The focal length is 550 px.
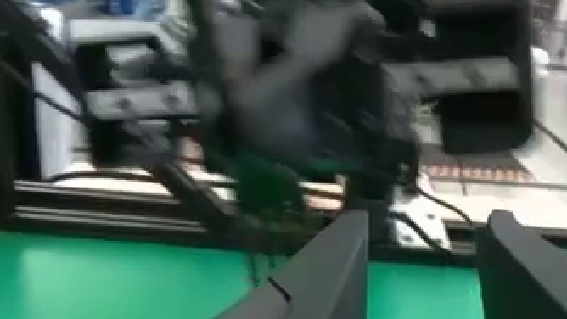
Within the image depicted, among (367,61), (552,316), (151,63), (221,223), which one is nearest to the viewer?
(552,316)

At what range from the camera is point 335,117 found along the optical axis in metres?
0.19

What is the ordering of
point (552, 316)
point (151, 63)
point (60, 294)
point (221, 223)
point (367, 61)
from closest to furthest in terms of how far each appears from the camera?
point (552, 316) < point (367, 61) < point (151, 63) < point (60, 294) < point (221, 223)

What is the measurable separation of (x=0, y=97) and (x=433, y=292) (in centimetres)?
43.1

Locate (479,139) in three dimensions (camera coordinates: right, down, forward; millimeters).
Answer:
(81, -8, 218)

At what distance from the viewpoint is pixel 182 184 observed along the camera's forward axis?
1.764ft

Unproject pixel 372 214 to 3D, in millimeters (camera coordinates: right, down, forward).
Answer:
(90, 55, 546)

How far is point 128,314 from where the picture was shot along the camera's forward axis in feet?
1.53

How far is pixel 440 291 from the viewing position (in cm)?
50.4

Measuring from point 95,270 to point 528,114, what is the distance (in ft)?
1.39

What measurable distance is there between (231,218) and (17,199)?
0.722ft

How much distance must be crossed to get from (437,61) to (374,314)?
0.31 metres

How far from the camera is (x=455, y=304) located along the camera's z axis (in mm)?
484

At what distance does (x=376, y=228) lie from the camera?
1.803 feet

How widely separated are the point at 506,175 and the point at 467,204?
258.0 cm

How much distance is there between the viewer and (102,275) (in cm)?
51.8

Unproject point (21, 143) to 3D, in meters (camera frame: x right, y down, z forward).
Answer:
(-0.256, -0.017, 0.591)

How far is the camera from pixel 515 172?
10.033ft

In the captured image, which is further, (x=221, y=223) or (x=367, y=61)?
(x=221, y=223)

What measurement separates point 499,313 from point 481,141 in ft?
0.45

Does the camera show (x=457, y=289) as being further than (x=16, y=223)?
No

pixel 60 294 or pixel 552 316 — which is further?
pixel 60 294

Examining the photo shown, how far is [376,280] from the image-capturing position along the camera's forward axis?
520 millimetres
